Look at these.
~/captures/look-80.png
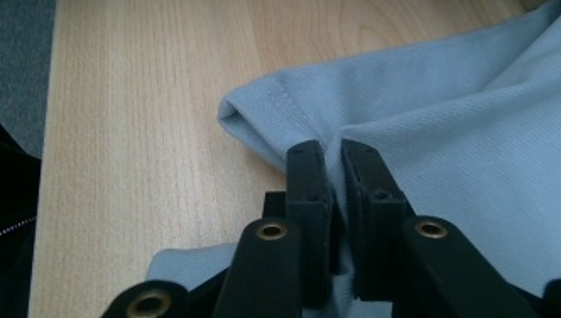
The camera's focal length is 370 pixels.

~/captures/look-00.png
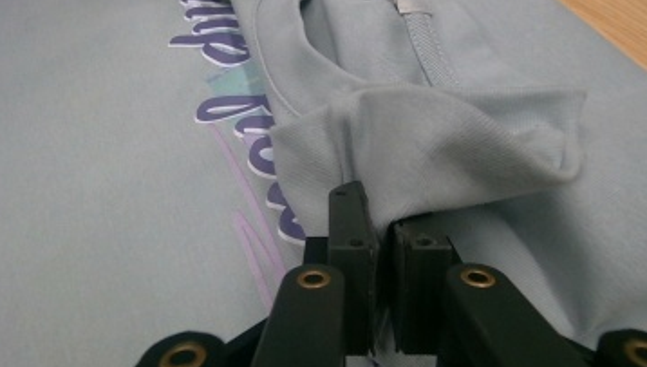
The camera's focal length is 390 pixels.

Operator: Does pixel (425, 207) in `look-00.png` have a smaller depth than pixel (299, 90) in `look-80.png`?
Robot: yes
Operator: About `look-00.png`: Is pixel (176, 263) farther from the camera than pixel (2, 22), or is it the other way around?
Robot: pixel (2, 22)
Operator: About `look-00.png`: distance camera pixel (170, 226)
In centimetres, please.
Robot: 14.4 cm
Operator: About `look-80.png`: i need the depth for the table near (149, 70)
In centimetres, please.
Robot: 15.0 cm
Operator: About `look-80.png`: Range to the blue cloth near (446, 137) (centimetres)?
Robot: 10.9 cm
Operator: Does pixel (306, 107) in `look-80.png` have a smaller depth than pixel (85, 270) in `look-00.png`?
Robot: yes
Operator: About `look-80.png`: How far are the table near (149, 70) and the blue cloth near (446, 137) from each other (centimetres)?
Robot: 11.6 cm
